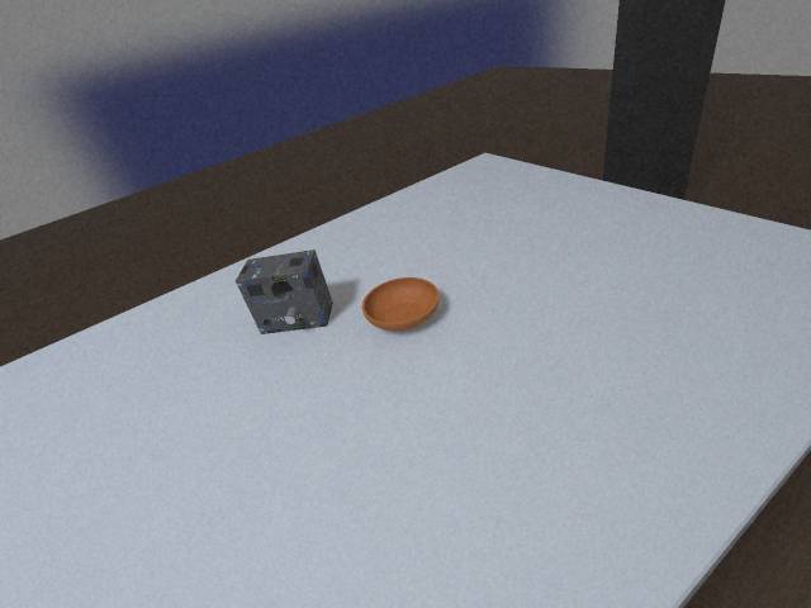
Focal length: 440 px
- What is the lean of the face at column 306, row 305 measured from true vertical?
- Roughly 0°
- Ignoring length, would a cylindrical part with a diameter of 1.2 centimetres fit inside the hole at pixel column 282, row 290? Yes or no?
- Yes
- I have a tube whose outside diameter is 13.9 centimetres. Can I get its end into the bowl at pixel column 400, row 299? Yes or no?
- No
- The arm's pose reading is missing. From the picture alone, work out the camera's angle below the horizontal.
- Roughly 36°
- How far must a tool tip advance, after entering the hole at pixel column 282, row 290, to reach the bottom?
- Roughly 1.4 centimetres
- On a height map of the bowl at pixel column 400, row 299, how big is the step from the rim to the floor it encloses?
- Roughly 2.1 centimetres
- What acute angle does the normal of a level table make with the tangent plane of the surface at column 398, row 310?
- Roughly 89°
